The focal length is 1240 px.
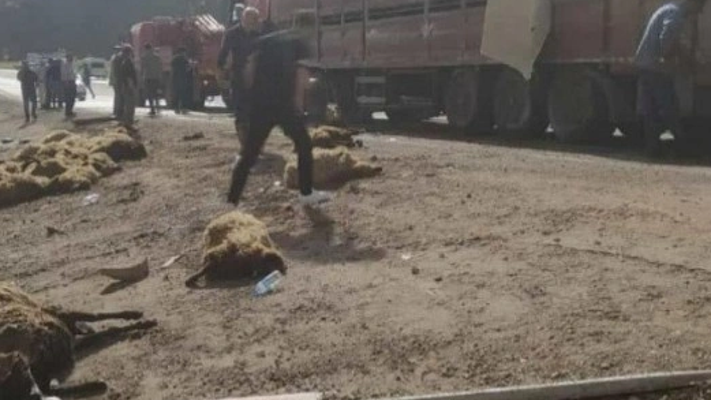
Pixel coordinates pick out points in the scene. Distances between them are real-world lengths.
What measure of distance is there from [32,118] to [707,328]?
95.6ft

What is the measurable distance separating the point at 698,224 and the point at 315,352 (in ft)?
9.36

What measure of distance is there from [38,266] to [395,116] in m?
12.5

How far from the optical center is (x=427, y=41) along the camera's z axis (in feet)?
61.9

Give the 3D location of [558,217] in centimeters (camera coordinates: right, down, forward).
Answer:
(138, 12, 842)

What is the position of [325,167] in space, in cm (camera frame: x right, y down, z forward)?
(-27, -30, 1125)

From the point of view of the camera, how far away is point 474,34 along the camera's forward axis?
57.2 ft

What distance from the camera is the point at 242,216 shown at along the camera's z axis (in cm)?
881

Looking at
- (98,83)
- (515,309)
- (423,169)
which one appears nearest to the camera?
(515,309)

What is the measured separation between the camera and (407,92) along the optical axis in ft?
68.0

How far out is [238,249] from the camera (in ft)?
27.1

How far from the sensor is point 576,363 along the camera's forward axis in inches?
208

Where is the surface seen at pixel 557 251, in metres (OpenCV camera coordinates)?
(1.19, 0.31, 7.33)

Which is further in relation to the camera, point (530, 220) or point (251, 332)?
point (530, 220)

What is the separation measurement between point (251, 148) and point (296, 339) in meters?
3.81

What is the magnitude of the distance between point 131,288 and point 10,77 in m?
71.5

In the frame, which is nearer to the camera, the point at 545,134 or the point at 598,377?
the point at 598,377

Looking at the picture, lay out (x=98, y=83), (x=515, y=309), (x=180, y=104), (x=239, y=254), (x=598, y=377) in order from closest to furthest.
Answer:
(x=598, y=377) → (x=515, y=309) → (x=239, y=254) → (x=180, y=104) → (x=98, y=83)

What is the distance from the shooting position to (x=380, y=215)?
9.48 m

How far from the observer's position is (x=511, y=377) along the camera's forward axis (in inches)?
209

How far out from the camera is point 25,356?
655 cm

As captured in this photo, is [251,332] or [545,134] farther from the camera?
[545,134]

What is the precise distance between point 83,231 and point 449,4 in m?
7.79
